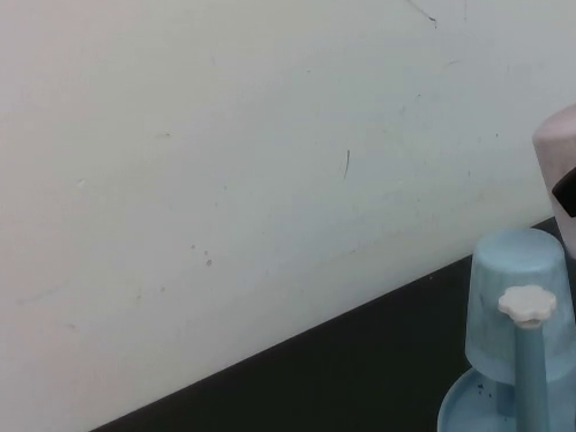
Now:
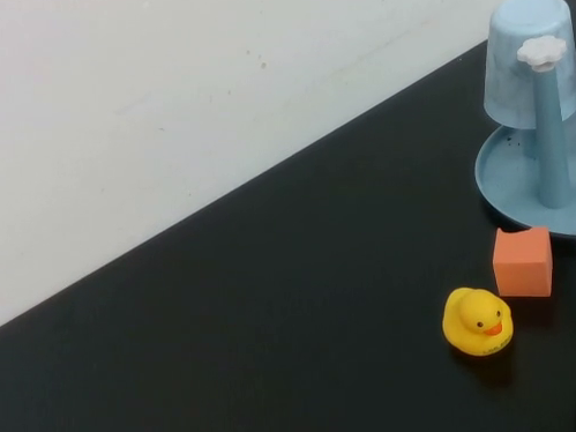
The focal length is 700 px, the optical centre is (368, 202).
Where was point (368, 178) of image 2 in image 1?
[310, 411]
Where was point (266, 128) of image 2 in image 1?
[199, 334]
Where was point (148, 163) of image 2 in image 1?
[45, 365]
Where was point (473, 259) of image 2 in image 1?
out of view
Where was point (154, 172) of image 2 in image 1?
[50, 376]
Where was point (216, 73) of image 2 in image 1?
[150, 267]
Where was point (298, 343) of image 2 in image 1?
out of view
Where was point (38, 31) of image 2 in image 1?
out of view
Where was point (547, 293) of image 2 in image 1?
out of view
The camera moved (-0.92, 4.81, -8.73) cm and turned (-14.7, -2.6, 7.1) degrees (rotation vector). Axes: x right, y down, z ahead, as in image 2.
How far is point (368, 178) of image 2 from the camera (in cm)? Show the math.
Match in image 1: (310, 411)
Lens distortion: small
Without the rotation = (310, 411) rotated by (14.7, 2.6, -7.1) degrees = (358, 229)
Shift in y = 229 - 178 = 51 px
Pixels from centre = 229 - 202 = 27 px
Depth = (focal length · move down - pixels from centre · move ahead) / shift = (700 · 4.81 - 27 · (-8.73)) / 51 = (3367 - (-235.71)) / 51 = 3602.71 / 51 = 70.6 cm
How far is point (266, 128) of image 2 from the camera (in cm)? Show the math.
Match in image 1: (199, 334)
Lens distortion: small
Without the rotation = (199, 334) rotated by (14.7, 2.6, -7.1) degrees = (241, 170)
Shift in y = 170 - 128 = 42 px
Pixels from centre = 170 - 202 = -32 px
Depth = (focal length · move down - pixels from centre · move ahead) / shift = (700 · 4.81 - (-32) · (-8.73)) / 42 = (3367 - 279.36) / 42 = 3087.64 / 42 = 73.5 cm
